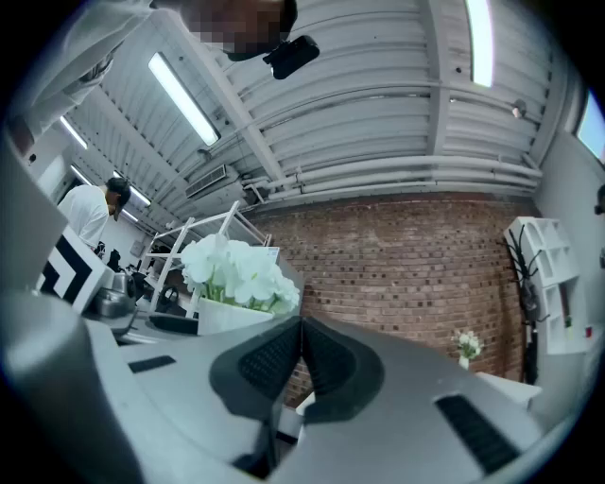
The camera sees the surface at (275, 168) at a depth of 6 ft.
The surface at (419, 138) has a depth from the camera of 4 ft.
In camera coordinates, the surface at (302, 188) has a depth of 5 ft.
